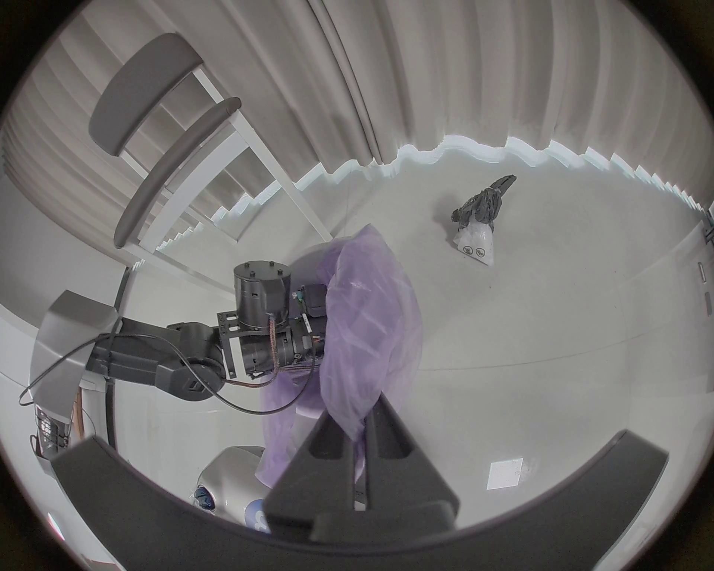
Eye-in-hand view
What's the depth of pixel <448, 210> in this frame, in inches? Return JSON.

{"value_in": 19.6}

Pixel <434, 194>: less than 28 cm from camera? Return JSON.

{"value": false}

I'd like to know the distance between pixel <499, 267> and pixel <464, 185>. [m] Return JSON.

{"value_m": 0.293}

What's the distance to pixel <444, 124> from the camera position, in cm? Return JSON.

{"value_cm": 51.8}

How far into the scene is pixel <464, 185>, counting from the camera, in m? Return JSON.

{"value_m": 0.511}

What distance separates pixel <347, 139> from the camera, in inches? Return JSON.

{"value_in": 22.7}

